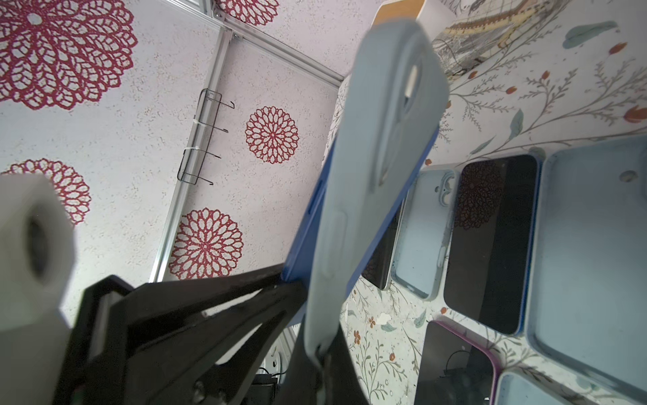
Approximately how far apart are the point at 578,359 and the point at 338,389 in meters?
0.201

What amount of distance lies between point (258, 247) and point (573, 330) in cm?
68.3

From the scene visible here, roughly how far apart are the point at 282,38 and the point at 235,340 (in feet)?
2.563

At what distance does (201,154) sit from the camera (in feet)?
2.079

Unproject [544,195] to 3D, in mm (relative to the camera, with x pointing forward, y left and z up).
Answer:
(189, -187, 2)

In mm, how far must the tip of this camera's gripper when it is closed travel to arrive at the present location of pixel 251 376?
53

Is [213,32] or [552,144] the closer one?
[552,144]

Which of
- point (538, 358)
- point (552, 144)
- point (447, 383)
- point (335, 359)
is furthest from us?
point (447, 383)

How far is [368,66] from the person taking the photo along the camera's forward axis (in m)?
0.053

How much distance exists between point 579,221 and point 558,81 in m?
0.119

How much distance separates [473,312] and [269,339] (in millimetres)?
200

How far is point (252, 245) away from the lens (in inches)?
28.24

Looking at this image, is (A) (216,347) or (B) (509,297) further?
(B) (509,297)

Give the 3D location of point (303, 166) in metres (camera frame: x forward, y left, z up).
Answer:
(0.774, 0.060, 0.100)

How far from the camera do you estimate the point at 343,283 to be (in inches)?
2.62

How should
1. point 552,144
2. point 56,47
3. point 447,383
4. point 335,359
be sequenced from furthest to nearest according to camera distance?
point 56,47, point 447,383, point 552,144, point 335,359

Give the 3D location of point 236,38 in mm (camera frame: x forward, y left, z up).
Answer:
(680, 255, 448)

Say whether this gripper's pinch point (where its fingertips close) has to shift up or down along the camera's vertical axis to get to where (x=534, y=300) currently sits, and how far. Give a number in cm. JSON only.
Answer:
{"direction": "down", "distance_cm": 2.5}

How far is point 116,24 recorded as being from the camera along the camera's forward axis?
0.573 meters

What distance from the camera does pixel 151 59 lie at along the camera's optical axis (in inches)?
23.76

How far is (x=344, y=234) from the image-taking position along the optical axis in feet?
0.205

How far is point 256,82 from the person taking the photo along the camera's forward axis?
0.708m

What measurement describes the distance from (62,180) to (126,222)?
0.159m

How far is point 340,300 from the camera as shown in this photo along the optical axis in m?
0.068

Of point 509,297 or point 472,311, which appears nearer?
point 509,297

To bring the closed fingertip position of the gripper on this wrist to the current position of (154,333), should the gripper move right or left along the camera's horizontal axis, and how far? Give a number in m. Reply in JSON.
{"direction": "left", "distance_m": 0.070}

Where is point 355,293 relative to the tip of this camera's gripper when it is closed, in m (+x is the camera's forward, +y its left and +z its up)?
(0.307, -0.061, -0.107)
